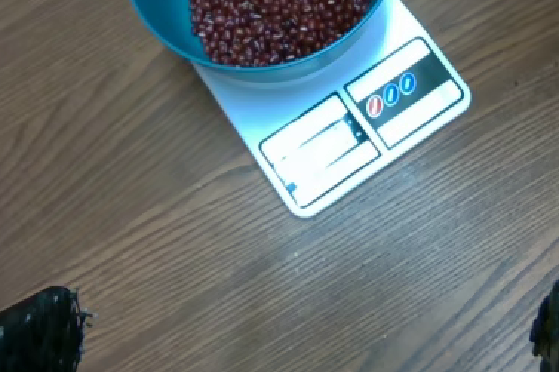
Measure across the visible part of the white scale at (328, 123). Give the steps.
Physical size ≈ 15.4 cm
Edge pixels: (246, 146), (423, 28)
Size in pixels = sqrt((423 - 246)^2 + (146 - 28)^2) = 213 px
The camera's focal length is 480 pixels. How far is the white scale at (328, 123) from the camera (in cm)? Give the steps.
Distance from the camera = focal length * physical size / size in pixels = 480 * 15.4 / 213 = 34.7 cm
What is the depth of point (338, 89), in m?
0.35
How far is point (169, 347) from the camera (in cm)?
33.4
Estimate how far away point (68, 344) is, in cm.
9.2
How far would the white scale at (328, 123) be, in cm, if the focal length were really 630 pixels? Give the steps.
Distance from the camera = focal length * physical size / size in pixels = 630 * 15.4 / 213 = 45.5 cm
